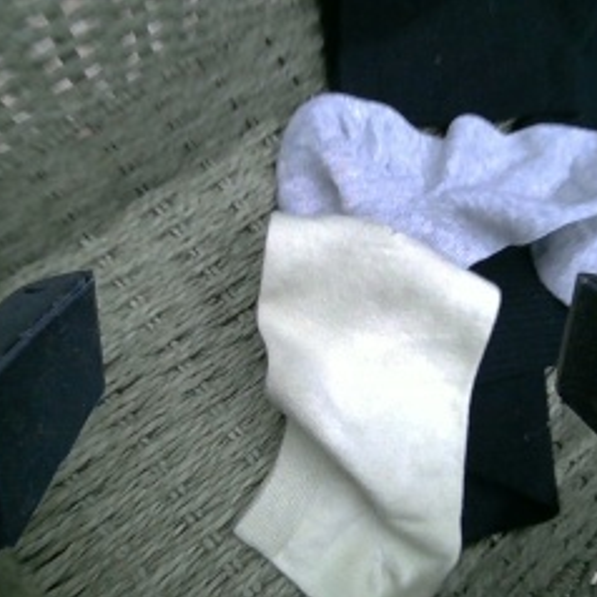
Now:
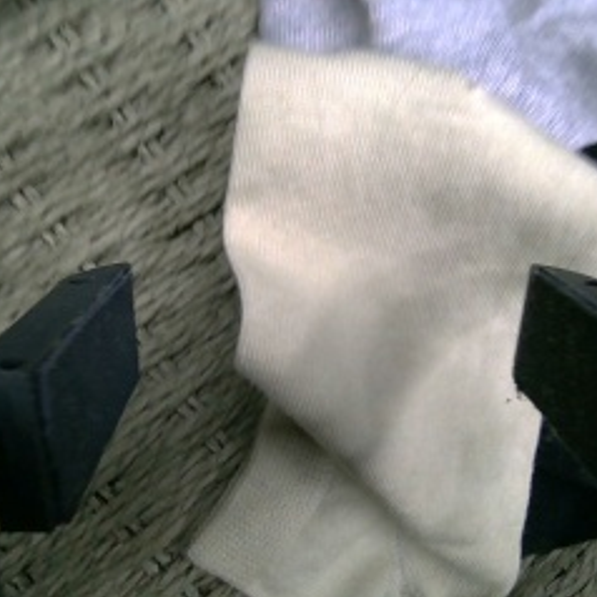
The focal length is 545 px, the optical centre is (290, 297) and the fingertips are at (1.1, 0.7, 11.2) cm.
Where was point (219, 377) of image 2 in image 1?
[254, 413]
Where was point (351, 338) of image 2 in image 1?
[336, 380]
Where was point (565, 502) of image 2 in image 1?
[495, 500]
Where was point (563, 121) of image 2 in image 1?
[462, 247]
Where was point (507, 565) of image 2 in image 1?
[451, 539]
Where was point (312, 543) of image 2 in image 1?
[317, 524]
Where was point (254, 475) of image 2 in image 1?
[278, 475]
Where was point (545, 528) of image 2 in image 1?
[481, 517]
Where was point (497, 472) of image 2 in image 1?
[437, 471]
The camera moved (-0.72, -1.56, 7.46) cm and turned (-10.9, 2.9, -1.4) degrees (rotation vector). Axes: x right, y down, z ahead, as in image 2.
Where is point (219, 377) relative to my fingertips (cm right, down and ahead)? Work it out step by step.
Same point in image 1: (254, 413)
Lens distortion: small
Corrected for the turn = (254, 413) rotated by (10.9, -2.9, 1.4) degrees = (226, 307)
Disparity in y = 307 - 377 = -70 px
Pixels from centre = 307 - 297 = 10 px
Depth = (focal length * move down - pixels from centre * move ahead) / disparity = (545 * (-1.56) - 10 * 7.46) / (-70) = (-850.2 - 74.6) / (-70) = -924.8 / (-70) = 13.2 cm
Right of the camera = (x - centre x) * depth / focal length = (219 - 290) * 13.2 / 545 = -1.7 cm
Down from the camera = (y - centre y) * depth / focal length = (377 - 297) * 13.2 / 545 = 1.9 cm
From the fingertips = (right, down, depth) - fingertips = (-1.7, 1.9, 13.2) - (1.1, 0.7, 11.2) = (-2.8, 1.2, 2.0) cm
Is that point where the fingertips would close? no
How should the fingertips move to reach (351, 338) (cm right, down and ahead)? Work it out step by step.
Same point in image 1: (336, 380)
Lens distortion: small
Corrected for the turn = (336, 380) rotated by (10.9, -2.9, 1.4) degrees = (307, 276)
Disparity in y = 276 - 338 = -62 px
Pixels from centre = 276 - 297 = -21 px
Depth = (focal length * move down - pixels from centre * move ahead) / disparity = (545 * (-1.56) - (-21) * 7.46) / (-62) = (-850.2 - (-156.66)) / (-62) = -693.54 / (-62) = 11.2 cm
Right of the camera = (x - centre x) * depth / focal length = (351 - 290) * 11.2 / 545 = 1.3 cm
Down from the camera = (y - centre y) * depth / focal length = (338 - 297) * 11.2 / 545 = 0.8 cm
From the fingertips = (right, down, depth) - fingertips = (1.3, 0.8, 11.2) - (1.1, 0.7, 11.2) = (0.2, 0.1, 0.0) cm
Is that point where the fingertips would close? yes
